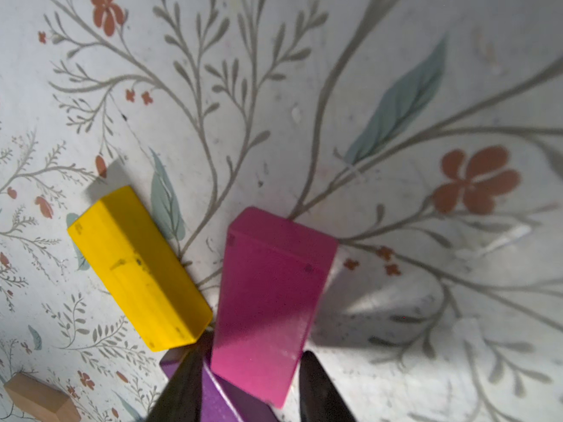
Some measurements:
1. need to line up on the magenta block located at (278,261), how much each way
Measure in centimetres. Round it.
Slide 1 cm right and 4 cm up.
2. sideways move needed to align with the orange block located at (35,398) (centimetres)? Round it.
For the orange block located at (35,398): 18 cm left.
3. For the yellow block located at (115,234), what's the left/right correction for the gripper (centimetres)? Round it.
Should be 5 cm left.
4. Still short of the orange block located at (35,398) after the jaws advance 20 cm straight ahead? Answer yes or no.
no
5. How far away does the magenta block located at (278,261) sit from the point where this was shot (centimetres)? Round it.
8 cm.
6. Along the approach axis only, how far from the fingertips to the yellow block located at (115,234) (centimetres)? Round it.
About 2 cm, forward only.
